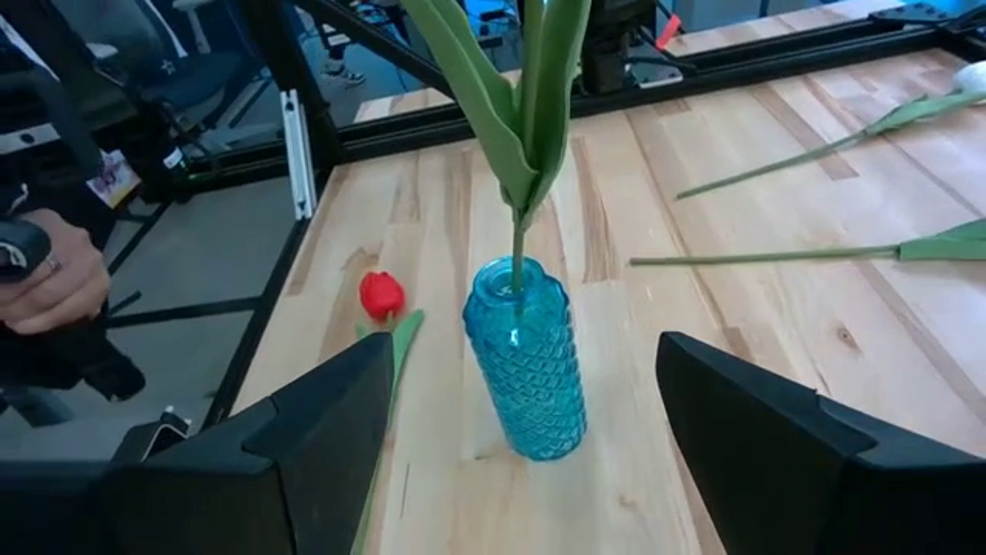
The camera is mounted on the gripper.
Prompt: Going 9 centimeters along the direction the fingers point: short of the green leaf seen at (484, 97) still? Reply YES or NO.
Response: NO

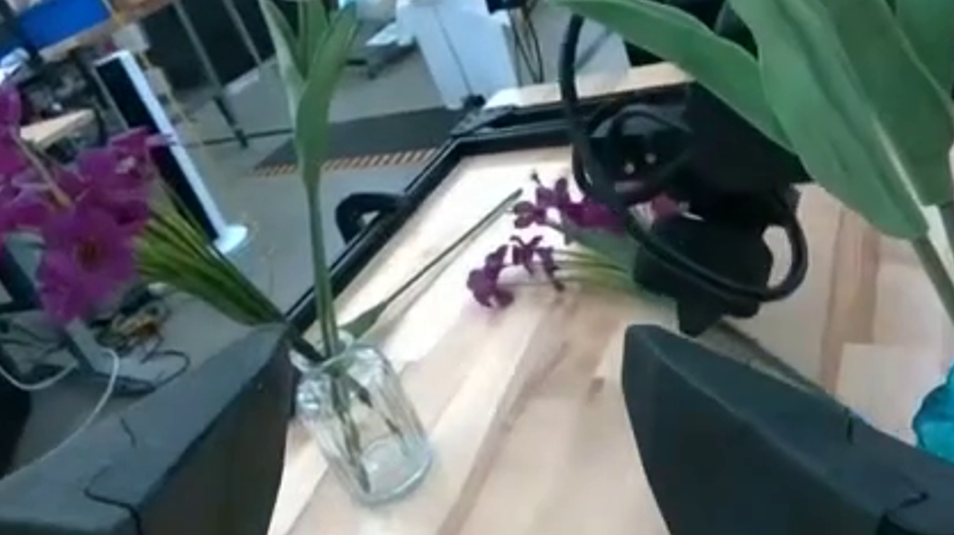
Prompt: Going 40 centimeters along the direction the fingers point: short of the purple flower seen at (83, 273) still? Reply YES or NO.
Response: NO

